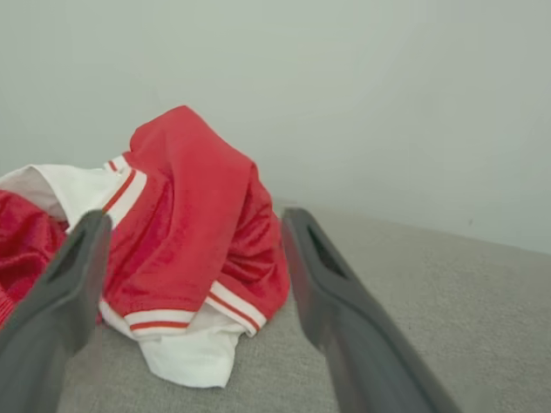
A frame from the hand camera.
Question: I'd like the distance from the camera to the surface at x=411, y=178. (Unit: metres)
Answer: 0.731 m

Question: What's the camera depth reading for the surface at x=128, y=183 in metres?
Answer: 0.252 m

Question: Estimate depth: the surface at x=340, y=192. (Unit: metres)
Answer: 0.749 m

